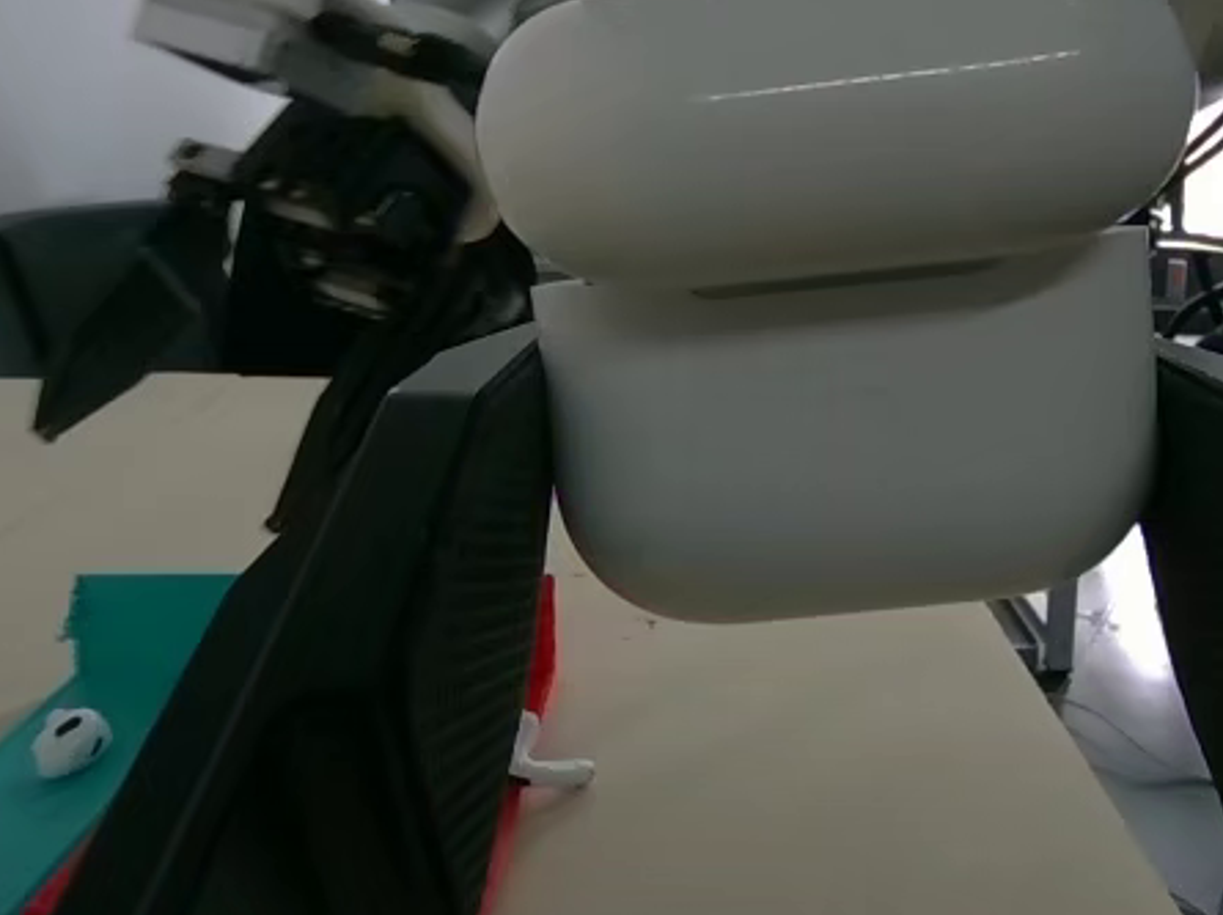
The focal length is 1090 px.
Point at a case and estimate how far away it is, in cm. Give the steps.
Location: (839, 320)
Endpoints: (557, 464), (1154, 404)
Apparent size = √((1154 - 557)² + (464 - 404)²) = 600 px
Actual size ≈ 4.9 cm
Depth = focal length · actual size / apparent size = 1090 · 4.9 / 600 = 8.9 cm
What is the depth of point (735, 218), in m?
0.077
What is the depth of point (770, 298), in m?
0.085
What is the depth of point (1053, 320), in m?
0.085
